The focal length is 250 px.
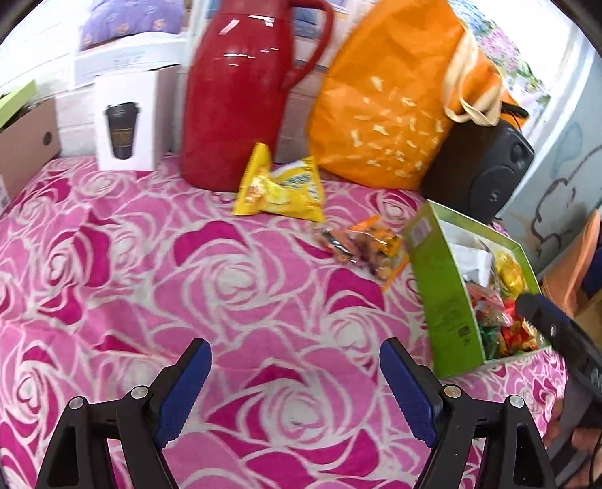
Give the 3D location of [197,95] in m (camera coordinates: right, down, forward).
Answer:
(-0.114, -0.172, 0.228)

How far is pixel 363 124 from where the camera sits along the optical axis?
29.5 cm

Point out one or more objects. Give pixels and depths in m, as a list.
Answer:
- green box [442,292]: 0.237 m

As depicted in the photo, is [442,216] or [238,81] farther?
[442,216]

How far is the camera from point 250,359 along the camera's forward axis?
0.567ft

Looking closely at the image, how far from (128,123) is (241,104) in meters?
0.152

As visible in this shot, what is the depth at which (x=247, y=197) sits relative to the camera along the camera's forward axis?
259 mm

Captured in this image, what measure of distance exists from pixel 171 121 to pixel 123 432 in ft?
1.330

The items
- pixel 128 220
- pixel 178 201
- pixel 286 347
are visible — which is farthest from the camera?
pixel 178 201

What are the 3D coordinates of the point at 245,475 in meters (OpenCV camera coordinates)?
(-0.037, 0.155, 0.112)

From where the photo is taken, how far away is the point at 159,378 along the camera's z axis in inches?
2.74

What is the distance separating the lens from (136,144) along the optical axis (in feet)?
0.857

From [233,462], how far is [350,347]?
0.139 metres

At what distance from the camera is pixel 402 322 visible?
242 mm

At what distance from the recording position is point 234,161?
283mm

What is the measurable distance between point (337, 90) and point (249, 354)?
0.954ft

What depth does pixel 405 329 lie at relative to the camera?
0.238m
